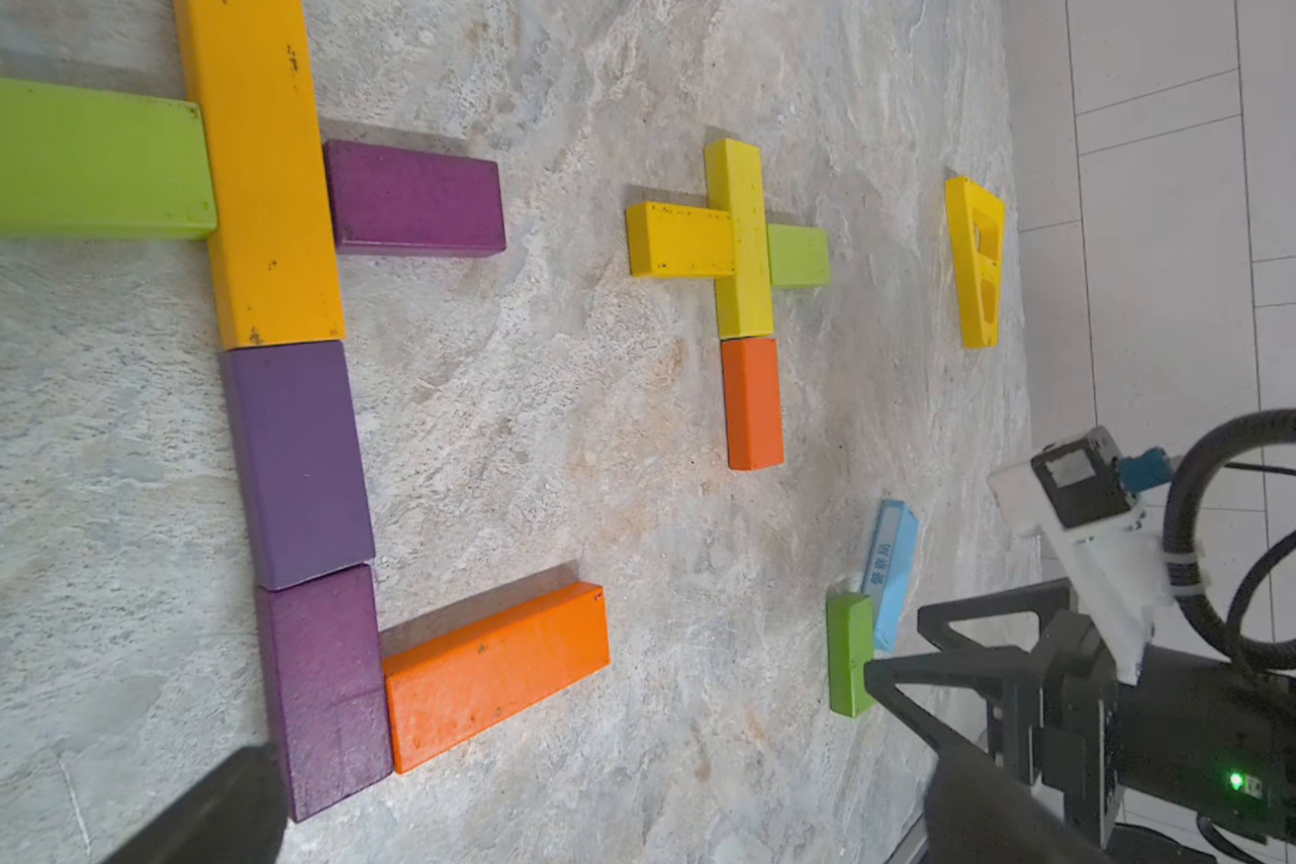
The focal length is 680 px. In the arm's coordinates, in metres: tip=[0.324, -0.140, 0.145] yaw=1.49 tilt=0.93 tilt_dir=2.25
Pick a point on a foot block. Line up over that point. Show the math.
Foot block: pixel (465, 680)
Spot straight below the gripper: (299, 628)
Gap right in the image ≈ 0.052 m
Gap up in the image ≈ -0.022 m
Image right, in the arm's axes = (cos(yaw), sin(yaw)) = (cos(1.49), sin(1.49)) = (0.081, 0.997)
Image up, in the arm's axes = (-sin(yaw), cos(yaw)) = (-0.997, 0.081)
Move = gap right × image right + gap up × image up = 0.052 × (0.081, 0.997) + (-0.022) × (-0.997, 0.081) = (0.026, 0.050) m
Target = tip + move = (0.324, -0.140) + (0.026, 0.050) = (0.350, -0.090) m
Length of the move = √(0.026² + 0.050²) = 0.056 m
Lined up before moving (within 0.02 m)? 0.056 ≥ 0.02, so no
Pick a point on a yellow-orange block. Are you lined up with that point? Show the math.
Yellow-orange block: pixel (243, 23)
Spot straight below the gripper: (299, 628)
Gap right in the image ≈ -0.024 m
Gap up in the image ≈ 0.147 m
Image right, in the arm's axes = (cos(yaw), sin(yaw)) = (cos(1.49), sin(1.49)) = (0.081, 0.997)
Image up, in the arm's axes = (-sin(yaw), cos(yaw)) = (-0.997, 0.081)
Move = gap right × image right + gap up × image up = -0.024 × (0.081, 0.997) + 0.147 × (-0.997, 0.081) = (-0.149, -0.012) m
Target = tip + move = (0.324, -0.140) + (-0.149, -0.012) = (0.175, -0.152) m
Length of the move = √((-0.149)² + (-0.012)²) = 0.149 m
Lined up (within 0.02 m)? 0.149 ≥ 0.02, so no
